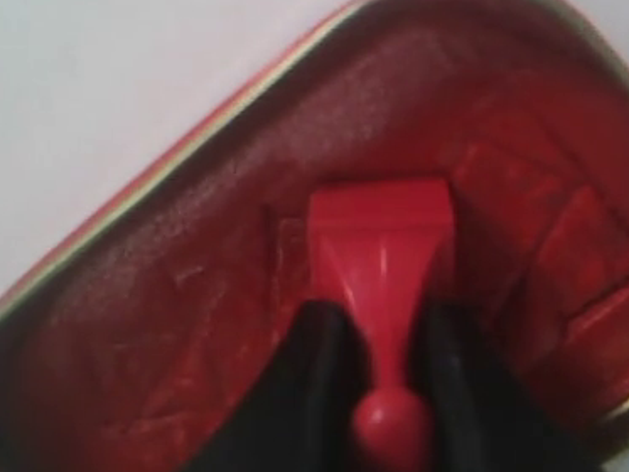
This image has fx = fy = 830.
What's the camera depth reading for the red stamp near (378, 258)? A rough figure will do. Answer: Approximately 11 cm
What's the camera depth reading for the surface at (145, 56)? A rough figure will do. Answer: Approximately 14 cm
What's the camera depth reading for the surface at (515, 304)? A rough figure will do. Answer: Approximately 14 cm
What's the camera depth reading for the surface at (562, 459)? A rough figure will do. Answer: Approximately 8 cm
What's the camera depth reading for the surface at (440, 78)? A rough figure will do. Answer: Approximately 13 cm
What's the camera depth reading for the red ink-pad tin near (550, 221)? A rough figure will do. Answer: Approximately 13 cm
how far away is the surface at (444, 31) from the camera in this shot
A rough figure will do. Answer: Approximately 12 cm
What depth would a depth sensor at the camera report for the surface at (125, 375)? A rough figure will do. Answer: Approximately 15 cm
